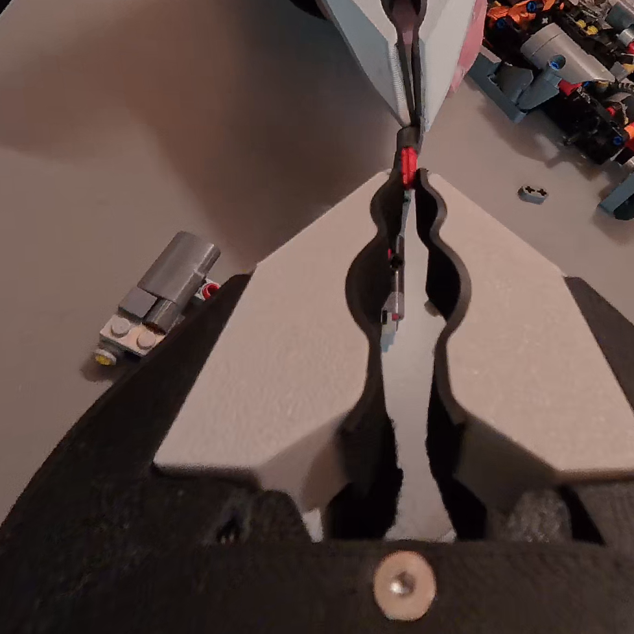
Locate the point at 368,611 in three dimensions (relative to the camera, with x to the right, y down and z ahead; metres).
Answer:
(0.006, 0.026, 0.053)

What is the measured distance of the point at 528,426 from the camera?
0.224 ft

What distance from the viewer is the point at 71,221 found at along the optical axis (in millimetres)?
195

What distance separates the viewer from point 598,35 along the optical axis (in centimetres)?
26.4

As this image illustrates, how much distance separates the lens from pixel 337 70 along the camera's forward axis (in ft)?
0.831

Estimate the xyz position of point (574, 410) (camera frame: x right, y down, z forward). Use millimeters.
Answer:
(35, 12, 69)

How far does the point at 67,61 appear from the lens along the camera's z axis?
220mm

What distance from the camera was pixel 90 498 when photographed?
2.78 inches

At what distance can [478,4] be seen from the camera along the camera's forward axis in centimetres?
18.1

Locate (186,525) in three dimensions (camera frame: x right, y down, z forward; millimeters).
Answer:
(-13, 22, 66)

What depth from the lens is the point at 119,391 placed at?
8.1 cm

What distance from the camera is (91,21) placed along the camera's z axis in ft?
0.757
